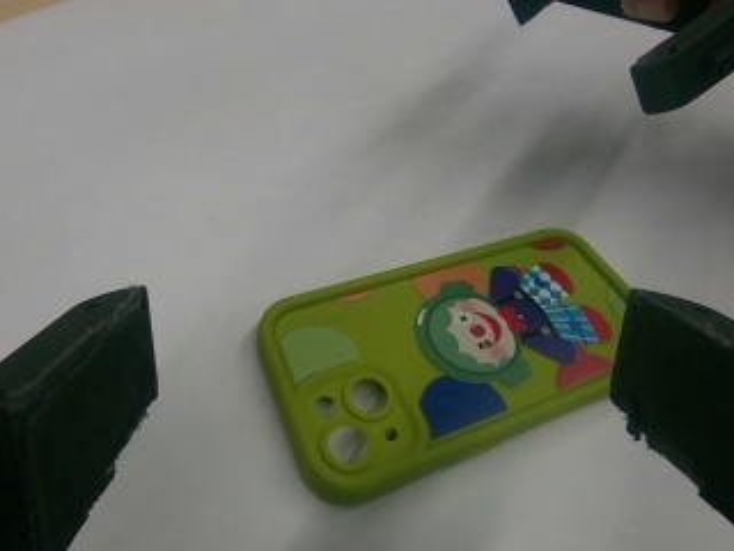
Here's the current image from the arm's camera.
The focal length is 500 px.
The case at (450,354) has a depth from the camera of 18 cm.
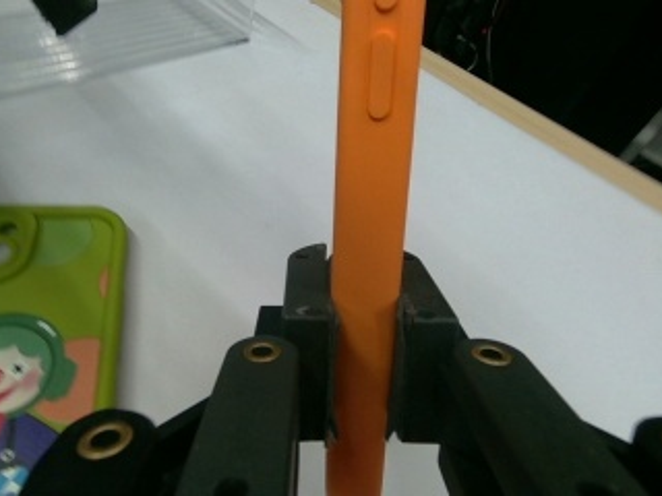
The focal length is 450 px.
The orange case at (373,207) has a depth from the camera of 7 cm.
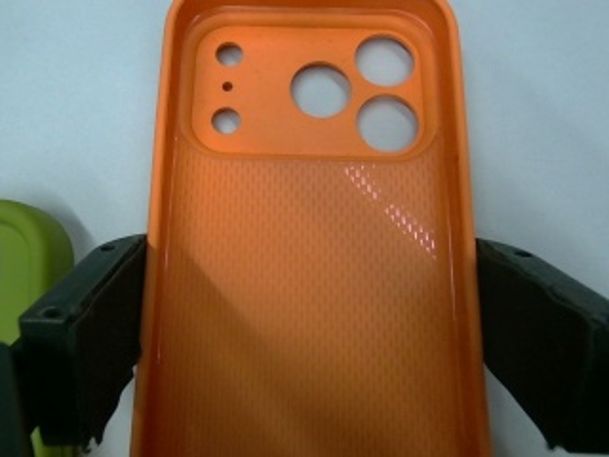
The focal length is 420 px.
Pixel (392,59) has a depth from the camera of 11 cm.
